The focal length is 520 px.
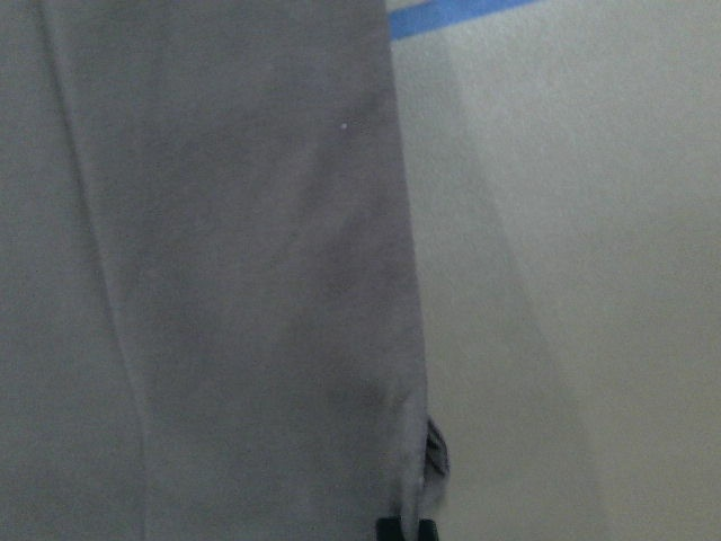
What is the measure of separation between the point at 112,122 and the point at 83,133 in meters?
0.011

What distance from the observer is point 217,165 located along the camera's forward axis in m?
0.186

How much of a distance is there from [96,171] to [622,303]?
0.185 meters

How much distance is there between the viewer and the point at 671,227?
0.160 m

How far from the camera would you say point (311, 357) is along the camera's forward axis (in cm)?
17.6

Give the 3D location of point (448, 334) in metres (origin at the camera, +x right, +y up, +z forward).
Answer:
(0.029, -0.022, 0.172)

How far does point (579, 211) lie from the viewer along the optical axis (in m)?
0.165

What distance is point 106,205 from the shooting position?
189 mm

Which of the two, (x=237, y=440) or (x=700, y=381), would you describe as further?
(x=237, y=440)

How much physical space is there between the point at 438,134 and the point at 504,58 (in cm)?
3.2

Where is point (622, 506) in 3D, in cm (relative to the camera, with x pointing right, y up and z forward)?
(8.1, -7.4, 16.2)

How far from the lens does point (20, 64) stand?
0.628ft

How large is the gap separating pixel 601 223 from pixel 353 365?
0.091 m

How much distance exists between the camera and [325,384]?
17.5 cm

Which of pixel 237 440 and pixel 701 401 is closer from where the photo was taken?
pixel 701 401

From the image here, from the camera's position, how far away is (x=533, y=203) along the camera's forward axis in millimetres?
168

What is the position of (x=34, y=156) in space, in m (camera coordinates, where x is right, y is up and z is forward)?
(-0.122, 0.042, 0.193)

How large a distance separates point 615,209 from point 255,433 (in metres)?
0.140

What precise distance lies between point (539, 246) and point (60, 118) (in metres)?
0.176

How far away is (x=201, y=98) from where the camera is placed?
186 millimetres
